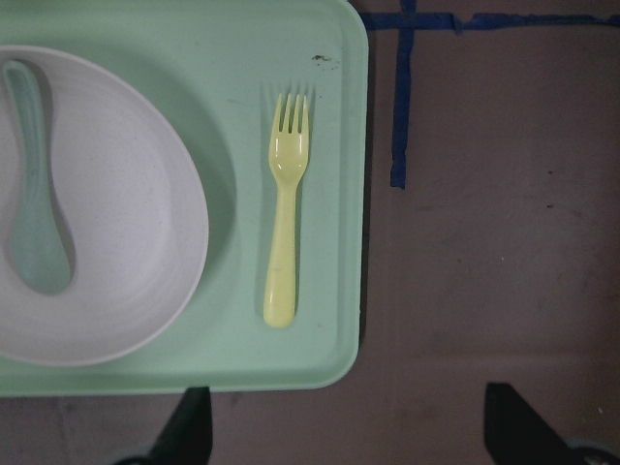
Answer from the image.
Quick sanity check: is the off-white plate located at 130,194 closer than 100 mm to the end effector tips? Answer: Nope.
Quick sanity check: is the mint-green rectangular tray located at 211,62 closer than 400 mm to the end effector tips? Answer: Yep.
Quick sanity check: is the grey-green spoon located at 40,257 closer than 200 mm to the end effector tips? Answer: Nope.
